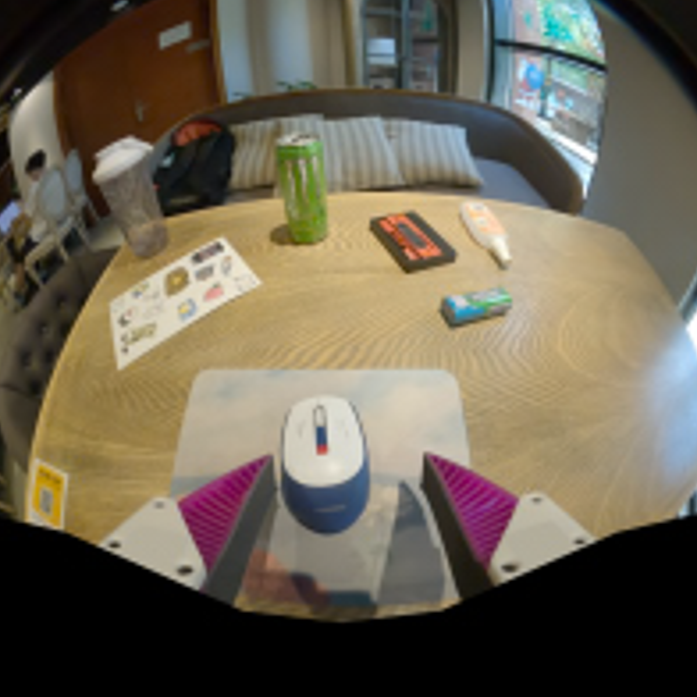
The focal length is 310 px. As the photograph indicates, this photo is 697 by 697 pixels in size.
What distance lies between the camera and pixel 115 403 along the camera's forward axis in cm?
27.6

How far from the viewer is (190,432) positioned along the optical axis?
259 millimetres

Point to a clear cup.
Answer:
(129,197)

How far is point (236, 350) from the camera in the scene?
316 mm

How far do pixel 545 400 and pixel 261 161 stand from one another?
123.5cm

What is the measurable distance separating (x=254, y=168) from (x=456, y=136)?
84.3 cm

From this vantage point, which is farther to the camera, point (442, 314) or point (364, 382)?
point (442, 314)

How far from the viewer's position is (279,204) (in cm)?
50.3

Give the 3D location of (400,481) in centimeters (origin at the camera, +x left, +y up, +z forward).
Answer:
(-4.2, -10.7, 23.1)

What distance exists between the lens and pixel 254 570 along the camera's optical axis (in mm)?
187

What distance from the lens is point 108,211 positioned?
236.7 cm

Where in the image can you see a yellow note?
(48, 492)

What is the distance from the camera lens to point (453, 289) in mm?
361

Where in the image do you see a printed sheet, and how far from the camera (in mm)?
[186, 293], 373 mm

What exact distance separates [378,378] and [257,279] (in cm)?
20.8

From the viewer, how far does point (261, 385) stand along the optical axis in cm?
28.8

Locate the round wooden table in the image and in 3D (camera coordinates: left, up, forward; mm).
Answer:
(549,353), at (-228, -7, 300)

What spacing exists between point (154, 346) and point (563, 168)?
135.4 centimetres

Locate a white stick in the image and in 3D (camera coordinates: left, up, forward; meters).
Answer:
[485,232], at (-0.202, 0.168, 0.404)

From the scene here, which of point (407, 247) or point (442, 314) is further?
point (407, 247)

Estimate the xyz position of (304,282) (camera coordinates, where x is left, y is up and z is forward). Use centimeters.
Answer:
(5.4, 8.1, 37.4)

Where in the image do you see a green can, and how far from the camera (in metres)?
[300,186], 0.347 metres

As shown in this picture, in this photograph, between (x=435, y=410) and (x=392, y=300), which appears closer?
(x=435, y=410)
